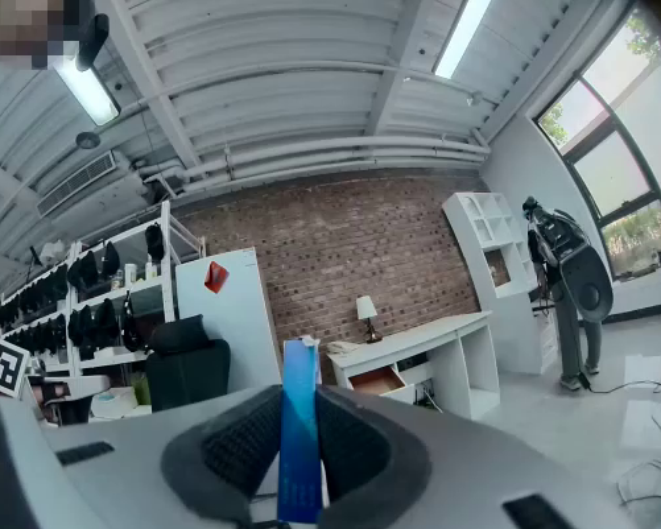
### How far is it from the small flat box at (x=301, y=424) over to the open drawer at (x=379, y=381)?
About 1.291 m apart.

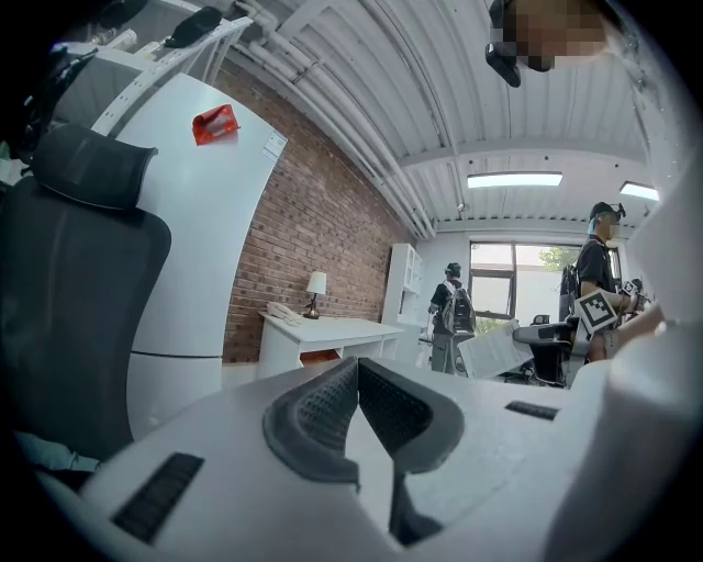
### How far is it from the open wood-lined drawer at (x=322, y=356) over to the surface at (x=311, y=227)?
About 1.025 m apart.

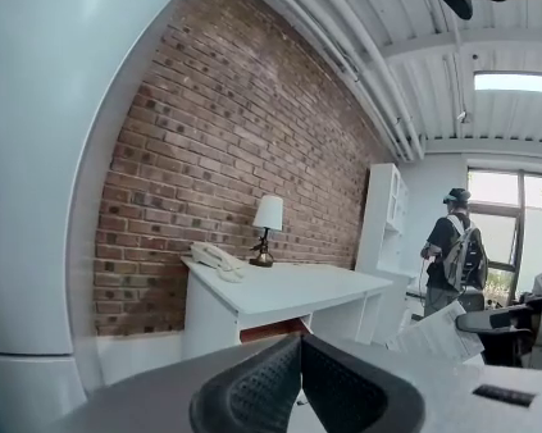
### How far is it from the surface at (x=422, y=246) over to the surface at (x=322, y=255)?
About 1.889 m apart.

